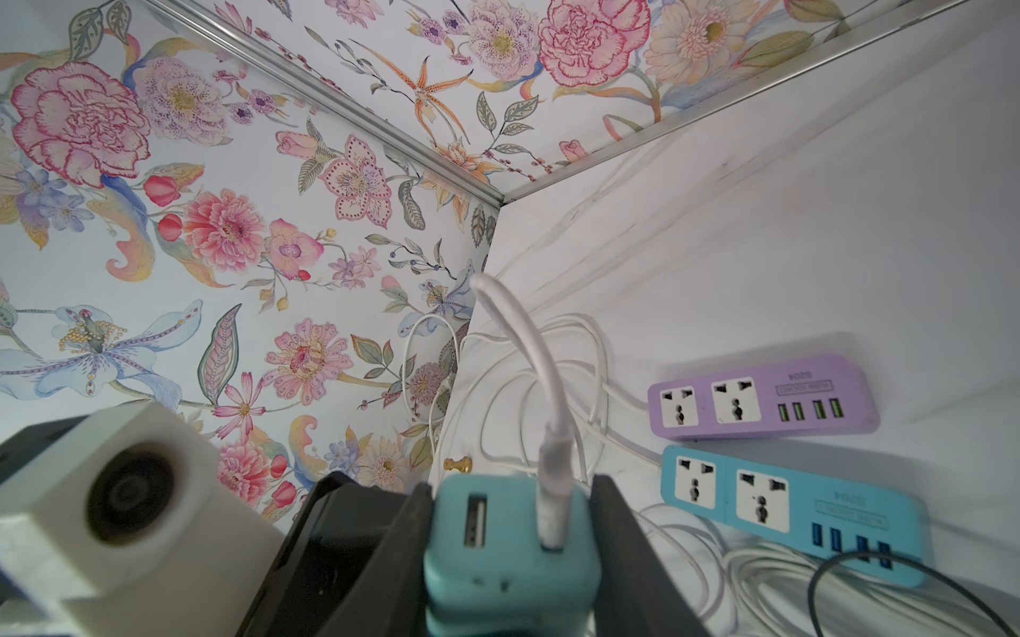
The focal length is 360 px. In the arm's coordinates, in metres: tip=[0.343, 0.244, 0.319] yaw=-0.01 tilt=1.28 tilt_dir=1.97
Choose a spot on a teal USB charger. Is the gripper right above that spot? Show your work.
Teal USB charger: at (509, 557)
Going straight down, the gripper lands at: (840, 550)
Offset right in the picture ≈ 0.014 m (as if seen from straight overhead; perspective puts the point's pixel left of the landing spot)
Offset up in the picture ≈ -0.010 m
Picture right, in the arm's axes = (cos(yaw), sin(yaw)) = (cos(-0.01), sin(-0.01)) = (1.000, -0.010)
Picture up, in the arm's axes = (-sin(yaw), cos(yaw)) = (0.010, 1.000)
Move = offset right × picture right + offset up × picture up = 0.014 × (1.000, -0.010) + (-0.010) × (0.010, 1.000) = (0.014, -0.010) m
Target = tip + move = (0.343, 0.244) + (0.014, -0.010) = (0.357, 0.234) m
Distance to move = √(0.014² + (-0.010)²) = 0.017 m
Lined up (within 0.02 m)? 0.017 < 0.02, so yes
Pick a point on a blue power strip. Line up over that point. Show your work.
Blue power strip: at (788, 513)
Going straight down, the gripper lands at: (840, 550)
Offset right in the picture ≈ -0.020 m
Offset up in the picture ≈ 0.022 m
Picture right, in the arm's axes = (cos(yaw), sin(yaw)) = (cos(-0.01), sin(-0.01)) = (1.000, -0.010)
Picture up, in the arm's axes = (-sin(yaw), cos(yaw)) = (0.010, 1.000)
Move = offset right × picture right + offset up × picture up = -0.020 × (1.000, -0.010) + 0.022 × (0.010, 1.000) = (-0.020, 0.022) m
Target = tip + move = (0.343, 0.244) + (-0.020, 0.022) = (0.323, 0.266) m
Distance to move = √((-0.020)² + 0.022²) = 0.030 m
Already lined up (within 0.02 m)? 0.030 ≥ 0.02, so no
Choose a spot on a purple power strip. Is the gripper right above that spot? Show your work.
Purple power strip: at (762, 398)
Going straight down, the gripper lands at: (840, 550)
Offset right in the picture ≈ -0.008 m
Offset up in the picture ≈ 0.097 m
Picture right, in the arm's axes = (cos(yaw), sin(yaw)) = (cos(-0.01), sin(-0.01)) = (1.000, -0.010)
Picture up, in the arm's axes = (-sin(yaw), cos(yaw)) = (0.010, 1.000)
Move = offset right × picture right + offset up × picture up = -0.008 × (1.000, -0.010) + 0.097 × (0.010, 1.000) = (-0.007, 0.097) m
Target = tip + move = (0.343, 0.244) + (-0.007, 0.097) = (0.336, 0.341) m
Distance to move = √((-0.007)² + 0.097²) = 0.097 m
Lined up (within 0.02 m)? 0.097 ≥ 0.02, so no
